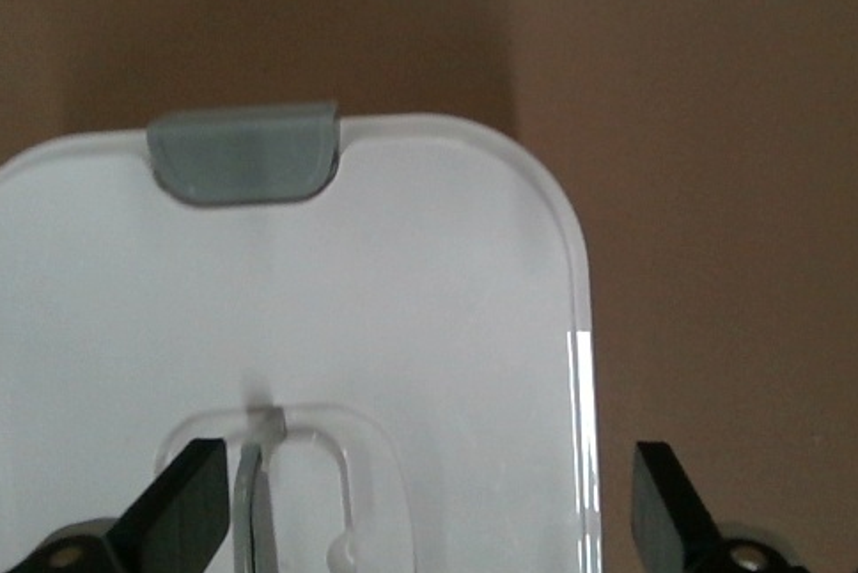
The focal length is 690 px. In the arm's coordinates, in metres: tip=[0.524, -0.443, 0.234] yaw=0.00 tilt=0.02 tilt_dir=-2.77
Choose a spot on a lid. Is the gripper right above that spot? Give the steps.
Lid: pixel (380, 336)
Spot straight below the gripper: (448, 372)
Gap right in the picture ≈ -0.024 m
Gap up in the picture ≈ 0.014 m
Picture right, in the arm's axes = (cos(yaw), sin(yaw)) = (cos(0.00), sin(0.00)) = (1.000, 0.000)
Picture up, in the arm's axes = (-sin(yaw), cos(yaw)) = (0.000, 1.000)
Move = gap right × picture right + gap up × picture up = -0.024 × (1.000, 0.000) + 0.014 × (0.000, 1.000) = (-0.024, 0.014) m
New position = tip + move = (0.524, -0.443) + (-0.024, 0.014) = (0.500, -0.429) m
Length of the move = √((-0.024)² + 0.014²) = 0.028 m
Lined up (within 0.02 m)? 0.028 ≥ 0.02, so no
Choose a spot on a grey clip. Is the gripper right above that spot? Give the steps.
Grey clip: pixel (241, 156)
Spot straight below the gripper: (448, 372)
Gap right in the picture ≈ -0.067 m
Gap up in the picture ≈ 0.078 m
Picture right, in the arm's axes = (cos(yaw), sin(yaw)) = (cos(0.00), sin(0.00)) = (1.000, 0.000)
Picture up, in the arm's axes = (-sin(yaw), cos(yaw)) = (0.000, 1.000)
Move = gap right × picture right + gap up × picture up = -0.067 × (1.000, 0.000) + 0.078 × (0.000, 1.000) = (-0.067, 0.078) m
New position = tip + move = (0.524, -0.443) + (-0.067, 0.078) = (0.457, -0.365) m
Length of the move = √((-0.067)² + 0.078²) = 0.103 m
Lined up (within 0.02 m)? 0.103 ≥ 0.02, so no
